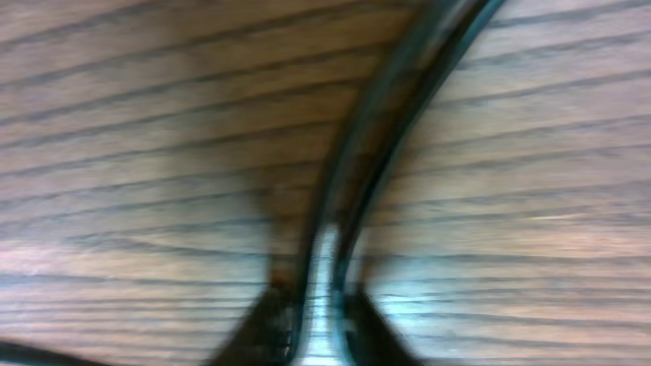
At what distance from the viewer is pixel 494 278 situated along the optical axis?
9.0 cm

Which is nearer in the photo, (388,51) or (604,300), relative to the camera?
(388,51)

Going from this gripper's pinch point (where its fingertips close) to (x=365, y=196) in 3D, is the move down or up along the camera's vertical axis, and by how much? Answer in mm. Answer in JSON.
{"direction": "up", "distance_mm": 31}

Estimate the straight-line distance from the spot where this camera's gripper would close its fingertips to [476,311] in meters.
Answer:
0.04

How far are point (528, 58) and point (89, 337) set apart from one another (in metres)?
0.15

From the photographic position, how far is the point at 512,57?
0.07 m

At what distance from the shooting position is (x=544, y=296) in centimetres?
9.2

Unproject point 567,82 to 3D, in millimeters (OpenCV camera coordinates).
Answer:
(50, -20, 67)

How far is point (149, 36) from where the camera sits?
0.07 m

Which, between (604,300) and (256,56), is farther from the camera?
(604,300)

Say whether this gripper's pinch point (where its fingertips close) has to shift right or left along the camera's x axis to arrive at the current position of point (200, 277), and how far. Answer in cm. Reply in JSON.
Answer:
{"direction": "left", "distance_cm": 3.5}

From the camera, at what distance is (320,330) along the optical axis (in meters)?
0.10

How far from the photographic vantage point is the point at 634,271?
0.09 meters

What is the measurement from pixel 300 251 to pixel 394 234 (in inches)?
0.99

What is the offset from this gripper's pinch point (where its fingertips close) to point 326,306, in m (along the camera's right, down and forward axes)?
(0.001, 0.002, 0.002)

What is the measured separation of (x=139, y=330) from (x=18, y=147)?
65mm

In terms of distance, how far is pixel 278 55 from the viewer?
0.07 meters

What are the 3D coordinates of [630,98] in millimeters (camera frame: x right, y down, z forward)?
(64, -17, 68)

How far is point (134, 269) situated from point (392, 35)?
93 mm

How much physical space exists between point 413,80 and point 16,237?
0.11m

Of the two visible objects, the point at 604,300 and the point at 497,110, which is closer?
the point at 497,110

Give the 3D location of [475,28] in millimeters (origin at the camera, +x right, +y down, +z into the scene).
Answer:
(29, -29, 63)

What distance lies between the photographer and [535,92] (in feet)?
0.22

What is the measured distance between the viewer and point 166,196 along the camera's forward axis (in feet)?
0.28

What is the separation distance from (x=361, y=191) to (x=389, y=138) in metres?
0.01
